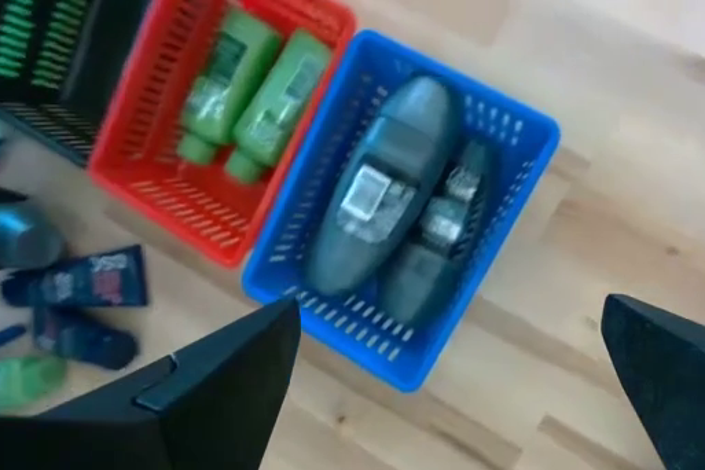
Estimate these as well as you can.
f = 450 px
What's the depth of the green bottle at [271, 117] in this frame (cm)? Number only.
26.2
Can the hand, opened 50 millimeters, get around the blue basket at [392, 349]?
No.
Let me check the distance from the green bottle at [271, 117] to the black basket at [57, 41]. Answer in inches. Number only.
7.3
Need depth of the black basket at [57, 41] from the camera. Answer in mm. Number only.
309
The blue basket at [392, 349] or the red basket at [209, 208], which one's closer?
blue basket
